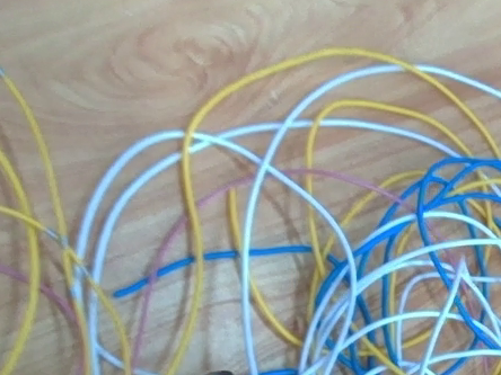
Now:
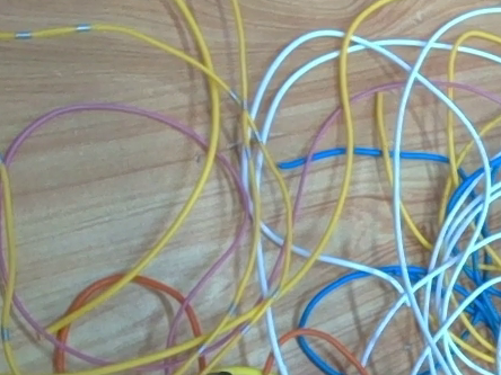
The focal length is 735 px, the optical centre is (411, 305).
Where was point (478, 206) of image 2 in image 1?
[349, 298]
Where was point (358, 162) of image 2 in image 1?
[213, 267]
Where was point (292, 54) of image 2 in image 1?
[127, 166]
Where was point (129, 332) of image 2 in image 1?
out of view
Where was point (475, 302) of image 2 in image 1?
out of view
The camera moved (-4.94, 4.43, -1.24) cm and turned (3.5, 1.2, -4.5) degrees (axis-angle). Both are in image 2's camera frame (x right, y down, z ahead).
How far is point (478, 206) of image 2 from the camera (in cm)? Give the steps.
Same point in image 1: (349, 298)
Lens distortion: small
With the camera's turn undone = (349, 298) rotated by (-3.5, -1.2, 4.5) degrees = (332, 337)
Disparity in x = 332 - 478 = -146 px
Pixels from centre = 332 - 411 = -79 px
Depth = (focal length * move right - pixels from centre * move ahead) / disparity = (735 * (-4.94) - (-79) * (-1.24)) / (-146) = (-3630.9 - 97.96) / (-146) = -3728.86 / (-146) = 25.5 cm
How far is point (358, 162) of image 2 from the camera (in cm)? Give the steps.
Same point in image 1: (213, 267)
Lens distortion: small
With the camera's turn undone = (213, 267) rotated by (-3.5, -1.2, 4.5) degrees = (199, 296)
Disparity in x = 199 - 358 = -159 px
Pixels from centre = 199 - 411 = -212 px
Depth = (focal length * move right - pixels from centre * move ahead) / disparity = (735 * (-4.94) - (-212) * (-1.24)) / (-159) = (-3630.9 - 262.88) / (-159) = -3893.78 / (-159) = 24.5 cm
